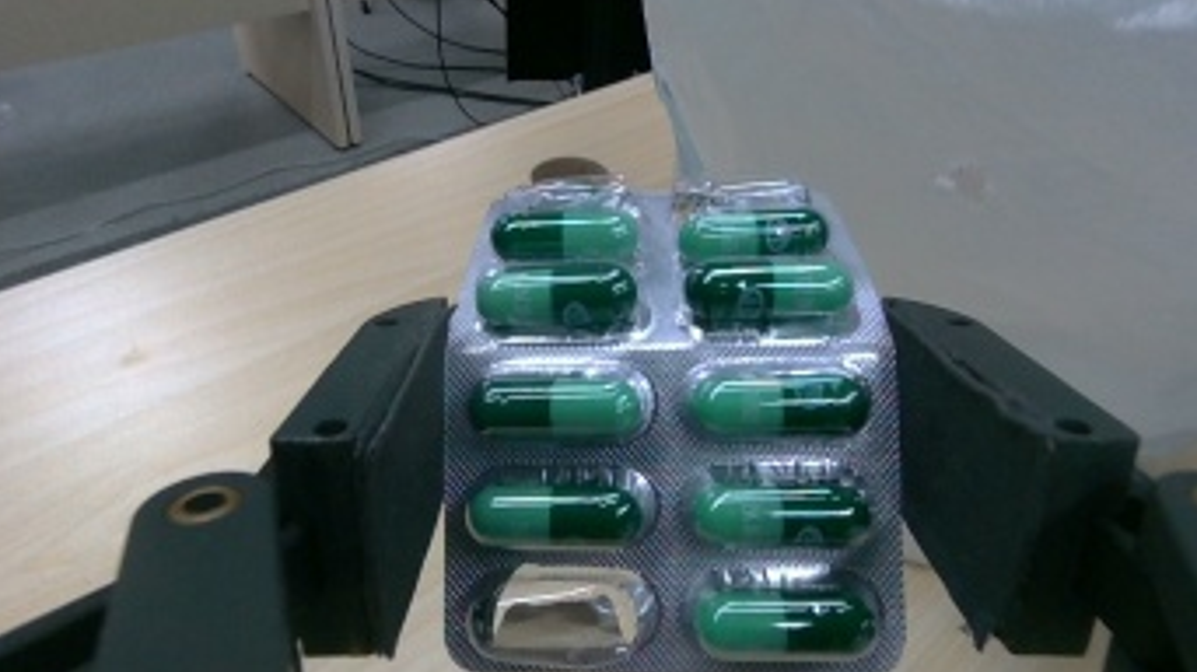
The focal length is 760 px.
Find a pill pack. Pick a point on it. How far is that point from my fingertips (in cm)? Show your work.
Where the fingertips would meet: at (667, 348), depth ≈ 11.4 cm
Pill pack: at (670, 491), depth ≈ 9.0 cm
Ahead = object depth - fingertip depth = 9.0 - 11.4 = -2.4 cm
Right of the fingertips ≈ -0.2 cm
Down from the fingertips ≈ 1.5 cm
Distance = √(ahead² + right² + down²) = √((-2.4)² + (-0.2)² + 1.5²) = 2.8 cm
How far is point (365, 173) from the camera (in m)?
0.45
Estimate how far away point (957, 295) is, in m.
0.19
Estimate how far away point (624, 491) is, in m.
0.09
